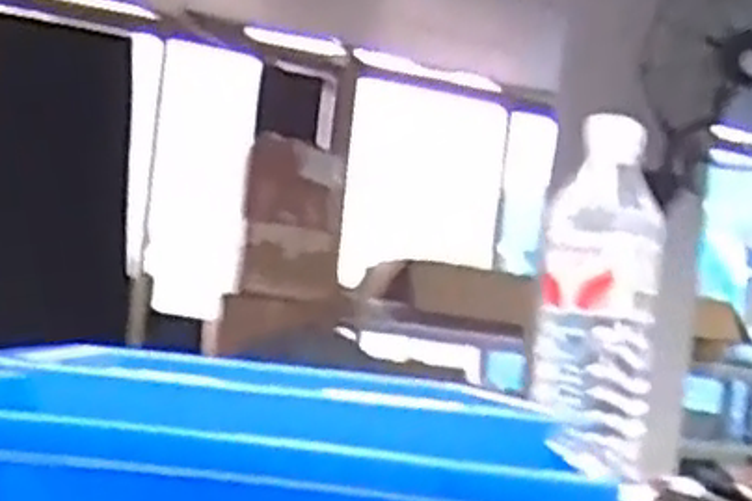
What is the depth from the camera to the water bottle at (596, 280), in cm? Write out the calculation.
Opposite edges: (617, 113), (584, 471)
Actual size across the view ≈ 22.5 cm
Size in pixels = √((617 - 584)² + (471 - 113)²) = 360 px
Focal length ≈ 1120 px
Distance from the camera = focal length × actual size / size in pixels = 1120 × 22.5 / 360 = 70.0 cm
